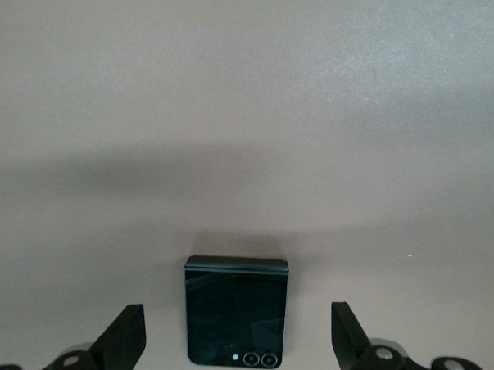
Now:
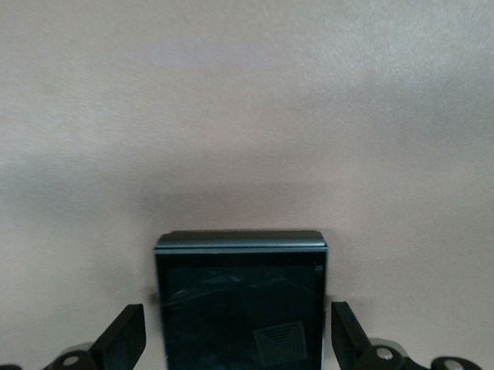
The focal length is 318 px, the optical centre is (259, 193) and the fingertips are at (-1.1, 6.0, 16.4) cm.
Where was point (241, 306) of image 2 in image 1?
[235, 304]
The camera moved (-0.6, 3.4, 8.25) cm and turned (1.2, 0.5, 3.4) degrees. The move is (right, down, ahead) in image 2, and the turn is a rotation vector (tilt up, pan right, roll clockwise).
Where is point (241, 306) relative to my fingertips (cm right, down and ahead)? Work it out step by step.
In image 1: (235, 304)
Lens distortion: small
Corrected for the turn = (235, 304) rotated by (-1.2, -0.5, -3.4) degrees = (239, 313)
Parallax in y = 313 - 306 = 7 px, too small to triangulate
Estimated depth ≈ 13.3 cm
Right of the camera = (x - centre x) * depth / focal length = (241 - 259) * 13.3 / 318 = -0.8 cm
Down from the camera = (y - centre y) * depth / focal length = (306 - 193) * 13.3 / 318 = 4.7 cm
Offset = (right, down, depth) - fingertips = (-0.8, 4.7, 13.3) - (-1.1, 6.0, 16.4) = (0.3, -1.3, -3.1) cm
Between the fingers? maybe
